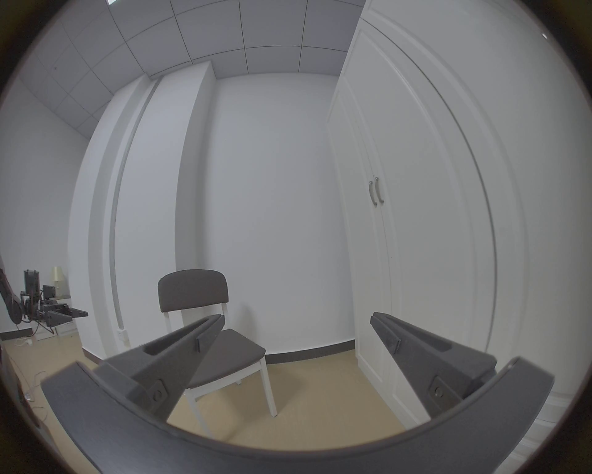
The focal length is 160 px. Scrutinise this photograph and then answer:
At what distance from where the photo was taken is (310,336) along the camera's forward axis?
108.0 cm

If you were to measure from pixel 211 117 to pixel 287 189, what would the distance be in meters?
1.084

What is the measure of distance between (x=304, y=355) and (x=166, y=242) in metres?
1.249

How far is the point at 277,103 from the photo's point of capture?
1.264 meters

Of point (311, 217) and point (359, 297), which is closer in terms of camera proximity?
point (359, 297)

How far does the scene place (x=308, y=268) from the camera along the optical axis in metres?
1.131

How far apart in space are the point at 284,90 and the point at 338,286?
76.97 inches

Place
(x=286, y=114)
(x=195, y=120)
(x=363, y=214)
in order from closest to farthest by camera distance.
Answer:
(x=363, y=214)
(x=195, y=120)
(x=286, y=114)

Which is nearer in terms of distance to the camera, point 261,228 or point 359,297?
point 359,297

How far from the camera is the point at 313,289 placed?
3.671ft

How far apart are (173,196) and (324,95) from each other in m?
1.722

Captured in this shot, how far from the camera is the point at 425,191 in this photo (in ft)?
1.159

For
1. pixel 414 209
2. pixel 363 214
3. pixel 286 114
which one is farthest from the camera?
pixel 286 114

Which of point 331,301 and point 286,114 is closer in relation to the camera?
point 331,301

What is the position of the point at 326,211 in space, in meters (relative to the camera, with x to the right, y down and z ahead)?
(0.234, -0.195, 1.186)

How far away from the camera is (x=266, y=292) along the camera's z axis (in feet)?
3.572

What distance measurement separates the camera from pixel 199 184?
3.680 feet

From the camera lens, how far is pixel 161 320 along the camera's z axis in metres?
0.748

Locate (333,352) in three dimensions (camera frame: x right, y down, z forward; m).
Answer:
(0.298, 0.910, 1.073)

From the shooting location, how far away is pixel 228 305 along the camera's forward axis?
3.430 feet

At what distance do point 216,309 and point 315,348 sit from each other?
2.625 feet

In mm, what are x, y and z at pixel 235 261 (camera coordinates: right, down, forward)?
(-434, 174, 1092)

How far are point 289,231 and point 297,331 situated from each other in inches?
29.26
